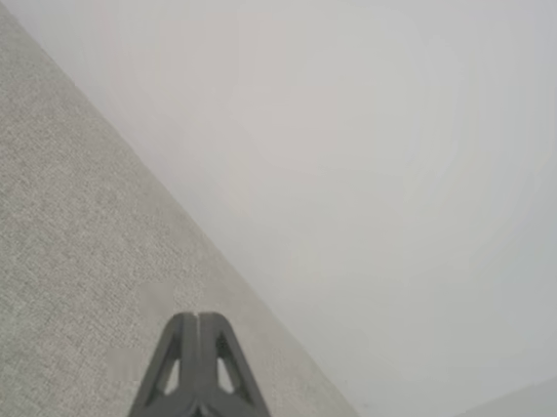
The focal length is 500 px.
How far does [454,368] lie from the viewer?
815 mm

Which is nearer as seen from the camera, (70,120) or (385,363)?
(70,120)

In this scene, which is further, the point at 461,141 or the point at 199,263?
the point at 461,141

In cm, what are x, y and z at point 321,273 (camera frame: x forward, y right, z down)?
(71.7, 5.6, 9.0)

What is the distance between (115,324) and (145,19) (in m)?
0.40

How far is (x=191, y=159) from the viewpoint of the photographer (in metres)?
0.62

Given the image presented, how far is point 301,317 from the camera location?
2.471 ft

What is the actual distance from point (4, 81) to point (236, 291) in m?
0.22

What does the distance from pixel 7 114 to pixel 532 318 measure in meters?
0.74

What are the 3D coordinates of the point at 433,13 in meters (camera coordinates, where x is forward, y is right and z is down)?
(0.557, 0.155, -0.200)

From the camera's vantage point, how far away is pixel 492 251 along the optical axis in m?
0.71

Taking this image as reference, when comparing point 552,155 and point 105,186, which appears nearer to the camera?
point 105,186

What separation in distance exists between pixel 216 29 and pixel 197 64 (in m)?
0.04

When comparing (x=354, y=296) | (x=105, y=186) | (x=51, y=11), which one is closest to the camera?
(x=105, y=186)

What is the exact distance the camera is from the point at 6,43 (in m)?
0.33

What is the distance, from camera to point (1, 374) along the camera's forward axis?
0.574 ft

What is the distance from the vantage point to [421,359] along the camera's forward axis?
804mm

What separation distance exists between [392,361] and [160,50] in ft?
1.88

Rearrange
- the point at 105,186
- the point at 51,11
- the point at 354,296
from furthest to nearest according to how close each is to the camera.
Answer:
the point at 354,296
the point at 51,11
the point at 105,186

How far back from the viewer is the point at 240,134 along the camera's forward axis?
612mm

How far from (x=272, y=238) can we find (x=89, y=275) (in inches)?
17.52

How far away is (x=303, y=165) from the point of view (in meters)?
0.64

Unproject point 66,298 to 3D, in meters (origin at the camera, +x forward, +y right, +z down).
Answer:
(0.225, -0.101, 0.043)
